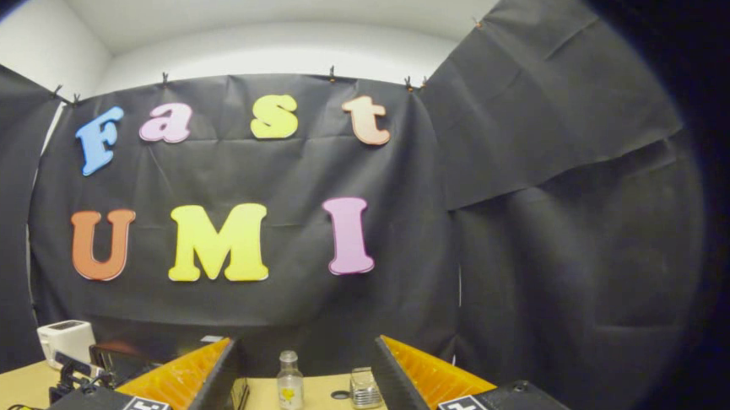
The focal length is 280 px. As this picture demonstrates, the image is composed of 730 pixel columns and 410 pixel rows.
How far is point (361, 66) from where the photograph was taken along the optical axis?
1.574 meters

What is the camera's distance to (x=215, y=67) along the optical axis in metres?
1.299

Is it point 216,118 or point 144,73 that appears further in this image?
point 144,73

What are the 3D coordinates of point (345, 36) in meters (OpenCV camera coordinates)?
(-0.039, -1.493, 1.717)

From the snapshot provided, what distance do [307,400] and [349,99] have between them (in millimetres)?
1222

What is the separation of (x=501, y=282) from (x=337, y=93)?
1018 mm

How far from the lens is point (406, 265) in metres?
0.918

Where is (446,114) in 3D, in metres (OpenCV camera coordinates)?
(0.346, -0.413, 1.002)

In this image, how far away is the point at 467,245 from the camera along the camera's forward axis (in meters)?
0.877

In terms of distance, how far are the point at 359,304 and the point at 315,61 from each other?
1.595 meters

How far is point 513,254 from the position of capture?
0.674 meters

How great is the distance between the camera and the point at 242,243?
2.577 ft

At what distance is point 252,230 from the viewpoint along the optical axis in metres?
0.808

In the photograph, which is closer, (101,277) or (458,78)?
(101,277)

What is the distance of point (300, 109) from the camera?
1.006 meters

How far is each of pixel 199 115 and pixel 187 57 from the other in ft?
3.288

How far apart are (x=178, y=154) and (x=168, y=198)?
19.9 centimetres

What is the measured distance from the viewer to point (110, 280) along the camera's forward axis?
0.576 meters

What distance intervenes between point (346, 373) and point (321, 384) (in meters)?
0.169

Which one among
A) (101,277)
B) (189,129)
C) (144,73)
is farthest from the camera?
(144,73)

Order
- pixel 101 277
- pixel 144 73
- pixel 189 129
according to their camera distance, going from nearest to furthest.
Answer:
pixel 101 277 → pixel 189 129 → pixel 144 73

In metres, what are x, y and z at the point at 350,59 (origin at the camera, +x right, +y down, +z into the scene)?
(-0.025, -1.116, 1.582)
